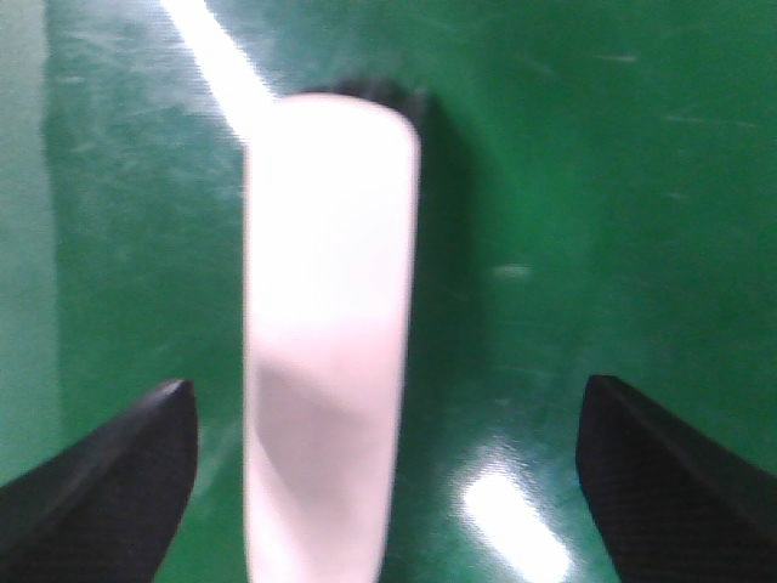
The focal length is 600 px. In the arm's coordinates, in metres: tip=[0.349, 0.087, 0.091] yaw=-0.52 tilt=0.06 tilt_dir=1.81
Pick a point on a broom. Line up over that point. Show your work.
Broom: at (329, 304)
Where the gripper would land: (392, 361)
Gap right in the image ≈ -0.015 m
Gap up in the image ≈ 0.014 m
Image right, in the arm's axes = (cos(yaw), sin(yaw)) = (cos(-0.52), sin(-0.52)) = (0.868, -0.497)
Image up, in the arm's axes = (-sin(yaw), cos(yaw)) = (0.497, 0.868)
Move = gap right × image right + gap up × image up = -0.015 × (0.868, -0.497) + 0.014 × (0.497, 0.868) = (-0.006, 0.020) m
Goal = tip + move = (0.349, 0.087) + (-0.006, 0.020) = (0.343, 0.107) m
Length of the move = √((-0.006)² + 0.020²) = 0.021 m
Already lined up (within 0.02 m)? 0.021 ≥ 0.02, so no
